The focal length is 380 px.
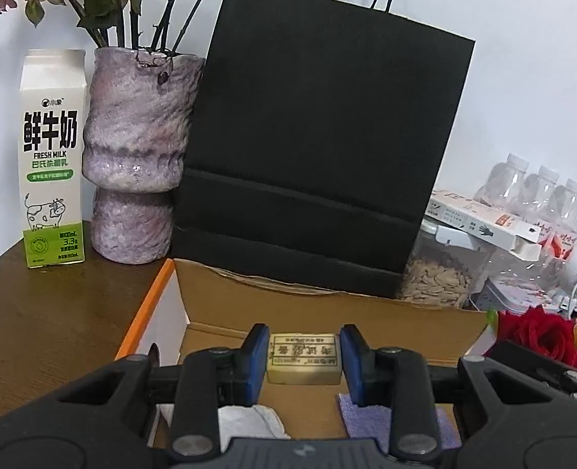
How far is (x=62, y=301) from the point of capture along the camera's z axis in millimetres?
330

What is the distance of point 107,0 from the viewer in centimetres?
30.0

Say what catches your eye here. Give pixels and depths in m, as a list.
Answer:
- open cardboard box [307,307]: 0.339 m
- milk carton [51,165]: 0.331 m
- white crumpled cloth [251,420]: 0.250 m
- purple cloth [369,416]: 0.281 m
- black paper bag [322,153]: 0.370 m

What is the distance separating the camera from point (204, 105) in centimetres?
35.5

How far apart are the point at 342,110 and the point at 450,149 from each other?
20.3 centimetres

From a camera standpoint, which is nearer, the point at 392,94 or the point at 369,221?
the point at 392,94

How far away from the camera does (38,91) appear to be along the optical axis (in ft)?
0.960

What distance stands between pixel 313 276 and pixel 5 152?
0.516 meters

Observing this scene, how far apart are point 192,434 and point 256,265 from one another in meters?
0.352

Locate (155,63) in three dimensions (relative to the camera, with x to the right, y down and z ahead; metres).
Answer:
(-0.129, -0.163, 0.325)

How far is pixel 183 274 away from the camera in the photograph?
1.056 ft

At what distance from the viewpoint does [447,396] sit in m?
0.093

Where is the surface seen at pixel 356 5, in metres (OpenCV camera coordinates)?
(0.063, -0.220, 0.315)

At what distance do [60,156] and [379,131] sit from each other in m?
0.324

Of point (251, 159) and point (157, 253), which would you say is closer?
point (251, 159)

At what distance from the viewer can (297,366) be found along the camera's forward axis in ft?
0.424

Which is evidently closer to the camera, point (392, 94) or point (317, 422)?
point (317, 422)

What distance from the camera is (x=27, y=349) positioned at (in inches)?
10.28
